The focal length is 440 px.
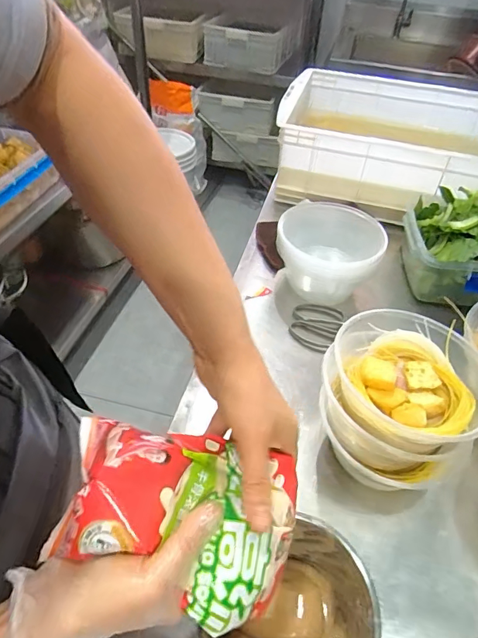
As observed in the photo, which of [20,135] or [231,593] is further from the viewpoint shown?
[20,135]

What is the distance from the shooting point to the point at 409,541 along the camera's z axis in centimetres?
48.4

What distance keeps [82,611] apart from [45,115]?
29.1cm

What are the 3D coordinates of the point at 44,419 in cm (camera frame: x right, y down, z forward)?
(-15.2, 7.8, 35.3)

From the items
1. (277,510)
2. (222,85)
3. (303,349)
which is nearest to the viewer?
(277,510)

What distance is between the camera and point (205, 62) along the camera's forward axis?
2123 millimetres

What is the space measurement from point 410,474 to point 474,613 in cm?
13.6

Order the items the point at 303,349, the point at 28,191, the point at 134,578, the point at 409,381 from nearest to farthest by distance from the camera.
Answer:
the point at 134,578
the point at 409,381
the point at 303,349
the point at 28,191

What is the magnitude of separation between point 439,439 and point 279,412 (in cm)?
18.6

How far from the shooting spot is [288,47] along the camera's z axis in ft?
6.519

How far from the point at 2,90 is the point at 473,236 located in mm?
666

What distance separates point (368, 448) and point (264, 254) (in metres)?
0.429

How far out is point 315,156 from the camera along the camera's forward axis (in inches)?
33.62

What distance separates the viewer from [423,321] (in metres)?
0.509

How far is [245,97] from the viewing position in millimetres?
2047

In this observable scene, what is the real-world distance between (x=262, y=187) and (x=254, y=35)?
749 millimetres

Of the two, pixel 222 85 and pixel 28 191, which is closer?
pixel 28 191

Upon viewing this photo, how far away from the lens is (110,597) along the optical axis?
25.6 centimetres

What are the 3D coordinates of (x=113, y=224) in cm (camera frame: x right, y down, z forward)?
(-8.4, -6.4, 29.4)

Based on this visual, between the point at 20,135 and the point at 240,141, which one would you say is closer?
the point at 20,135

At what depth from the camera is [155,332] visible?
5.375ft

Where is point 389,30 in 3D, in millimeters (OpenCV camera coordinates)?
(790, -1517, 2215)

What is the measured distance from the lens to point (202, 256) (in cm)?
29.2
